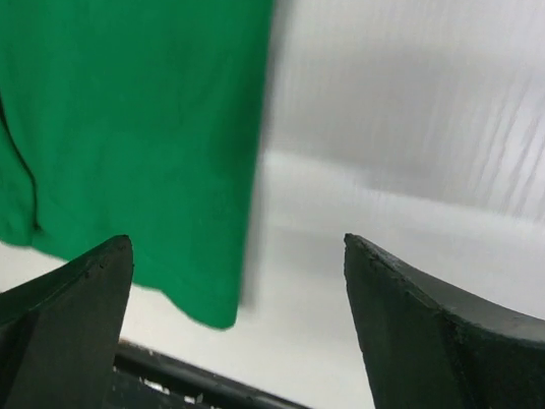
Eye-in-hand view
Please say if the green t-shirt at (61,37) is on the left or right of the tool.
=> Left.
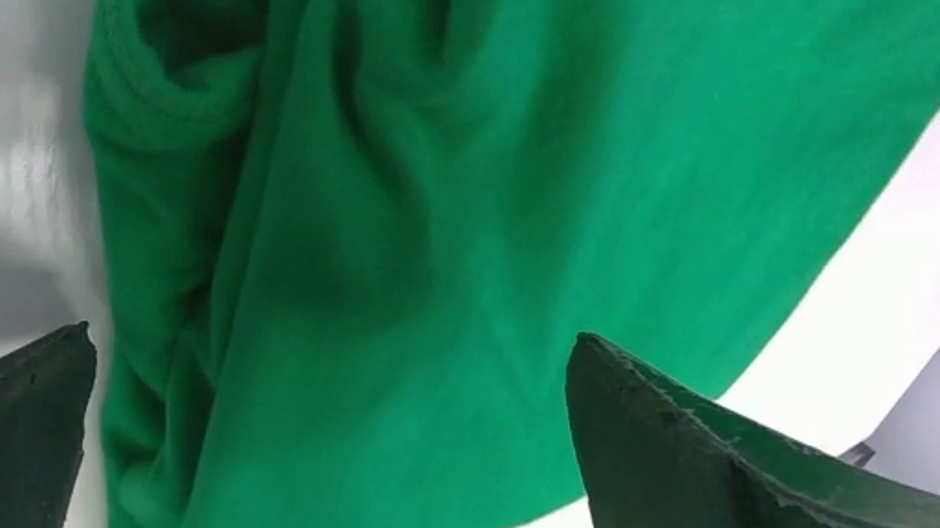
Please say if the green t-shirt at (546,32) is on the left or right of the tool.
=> Right.
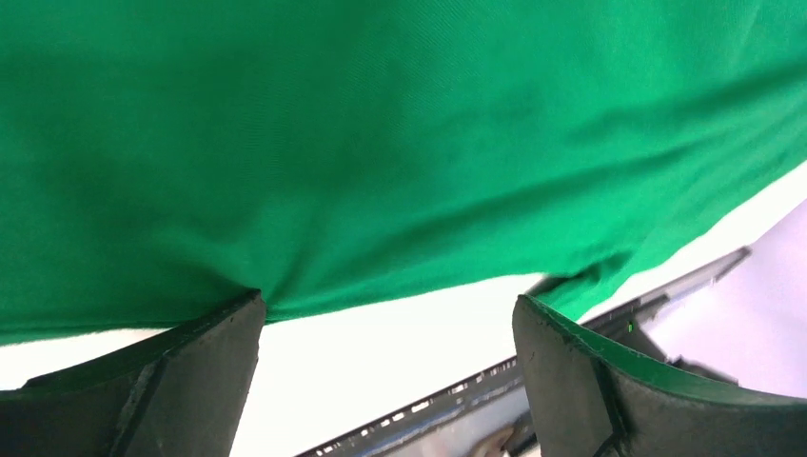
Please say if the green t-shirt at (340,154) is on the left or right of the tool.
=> Left.
